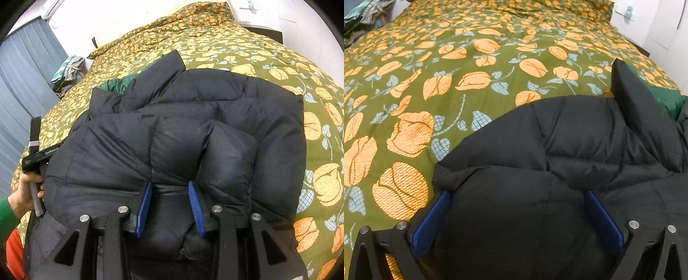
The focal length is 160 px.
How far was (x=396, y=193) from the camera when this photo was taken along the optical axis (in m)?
0.081

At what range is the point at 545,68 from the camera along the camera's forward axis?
0.190 m

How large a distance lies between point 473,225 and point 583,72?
0.230 m

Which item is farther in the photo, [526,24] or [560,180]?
[526,24]

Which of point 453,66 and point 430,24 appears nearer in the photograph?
point 453,66

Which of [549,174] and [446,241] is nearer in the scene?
[446,241]

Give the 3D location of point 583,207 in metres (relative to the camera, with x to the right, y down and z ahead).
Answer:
(0.045, 0.044, 0.091)

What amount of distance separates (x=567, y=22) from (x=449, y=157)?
777 mm

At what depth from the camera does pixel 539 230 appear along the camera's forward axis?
73 mm

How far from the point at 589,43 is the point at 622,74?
0.298 meters

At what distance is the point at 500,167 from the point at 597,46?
42.2 centimetres

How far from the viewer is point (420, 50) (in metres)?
0.219

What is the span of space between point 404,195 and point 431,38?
350 millimetres

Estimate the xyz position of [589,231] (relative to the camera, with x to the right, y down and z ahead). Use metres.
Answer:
(0.043, 0.053, 0.074)

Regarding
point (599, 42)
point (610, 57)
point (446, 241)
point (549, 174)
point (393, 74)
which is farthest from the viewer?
point (599, 42)

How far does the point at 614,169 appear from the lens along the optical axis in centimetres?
9.9

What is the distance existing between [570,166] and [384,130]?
0.163 m

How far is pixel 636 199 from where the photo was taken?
3.43 inches

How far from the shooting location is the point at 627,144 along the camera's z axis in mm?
104

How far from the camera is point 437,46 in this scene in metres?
0.221

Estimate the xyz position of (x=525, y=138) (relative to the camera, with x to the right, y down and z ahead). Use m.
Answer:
(0.006, -0.001, 0.101)

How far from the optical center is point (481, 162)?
0.098 metres

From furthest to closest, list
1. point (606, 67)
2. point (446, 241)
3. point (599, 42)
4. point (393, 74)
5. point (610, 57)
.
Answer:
1. point (599, 42)
2. point (610, 57)
3. point (606, 67)
4. point (393, 74)
5. point (446, 241)
